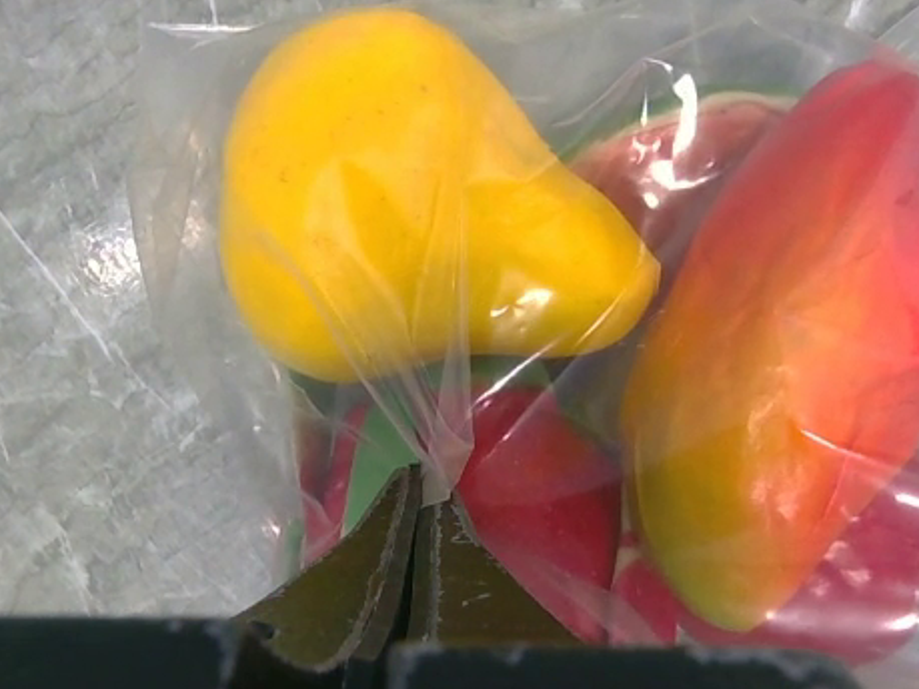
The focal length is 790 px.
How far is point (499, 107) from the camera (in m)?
0.151
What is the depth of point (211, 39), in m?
0.197
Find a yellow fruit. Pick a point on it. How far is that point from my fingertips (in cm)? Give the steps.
Where the fingertips would meet: pixel (426, 491), depth: about 14.9 cm
Yellow fruit: pixel (405, 223), depth: about 14.5 cm
Ahead = object depth - fingertip depth = 14.5 - 14.9 = -0.4 cm
Right of the fingertips: about -0.4 cm
Down from the fingertips: about -5.0 cm
Total distance = sqrt(ahead^2 + right^2 + down^2) = sqrt((-0.4)^2 + (-0.4)^2 + (-5.0)^2) = 5.0 cm
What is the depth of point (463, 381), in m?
0.157
